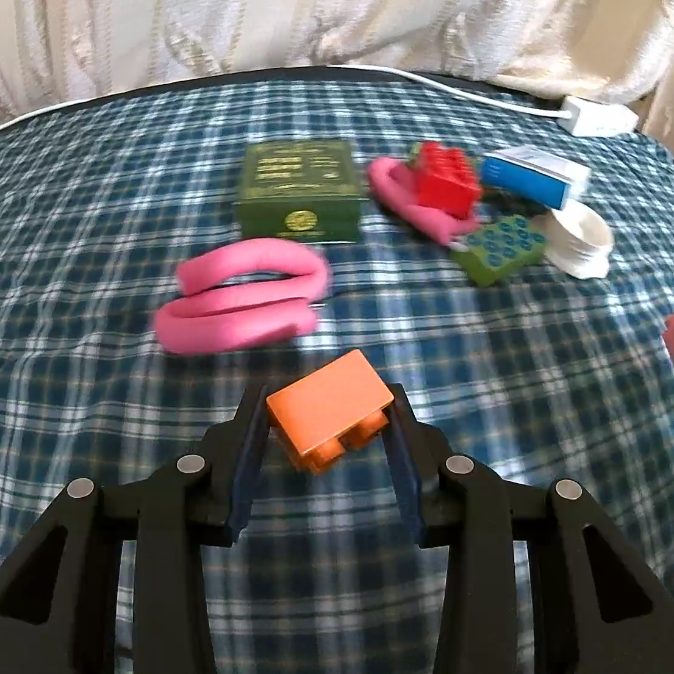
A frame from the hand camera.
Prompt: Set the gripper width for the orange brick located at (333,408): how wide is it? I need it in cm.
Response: 3.2

